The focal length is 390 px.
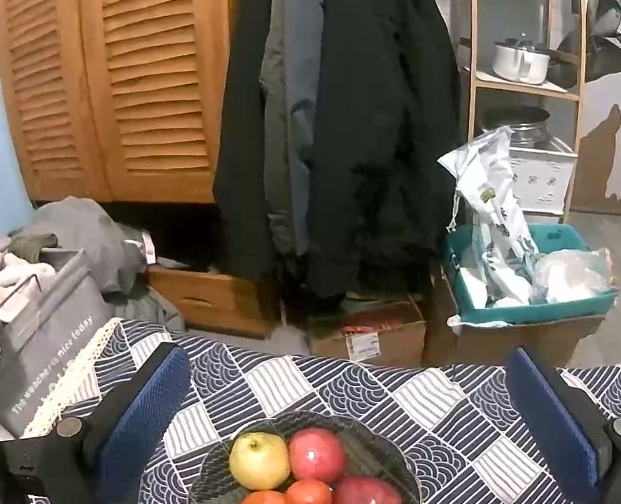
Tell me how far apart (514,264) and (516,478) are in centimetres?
44.7

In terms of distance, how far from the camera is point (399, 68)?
607 mm

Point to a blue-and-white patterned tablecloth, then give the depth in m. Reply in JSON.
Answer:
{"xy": [480, 444], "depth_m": 0.383}

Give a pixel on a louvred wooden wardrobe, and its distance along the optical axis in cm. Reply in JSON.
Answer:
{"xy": [112, 20], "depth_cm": 63.8}

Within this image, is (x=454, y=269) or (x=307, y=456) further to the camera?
(x=454, y=269)

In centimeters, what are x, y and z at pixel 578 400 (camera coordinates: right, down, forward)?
(6.3, 3.7, 7.0)

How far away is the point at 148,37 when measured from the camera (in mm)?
653

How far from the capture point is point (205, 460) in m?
0.376

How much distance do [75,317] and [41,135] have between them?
61.7 centimetres

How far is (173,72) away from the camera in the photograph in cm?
68.8

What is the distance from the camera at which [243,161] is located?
2.268 ft

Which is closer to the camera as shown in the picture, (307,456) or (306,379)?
(307,456)

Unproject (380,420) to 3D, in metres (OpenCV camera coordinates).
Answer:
(0.084, 0.213, 0.442)

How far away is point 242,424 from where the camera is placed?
1.478 ft

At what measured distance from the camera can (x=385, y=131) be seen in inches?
24.33

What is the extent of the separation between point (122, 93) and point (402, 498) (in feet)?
2.914

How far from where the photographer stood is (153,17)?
2.056 feet

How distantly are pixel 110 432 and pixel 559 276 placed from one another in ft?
2.593

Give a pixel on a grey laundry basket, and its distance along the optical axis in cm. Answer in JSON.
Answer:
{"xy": [44, 344], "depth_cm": 47.5}

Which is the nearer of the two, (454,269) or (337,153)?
(337,153)
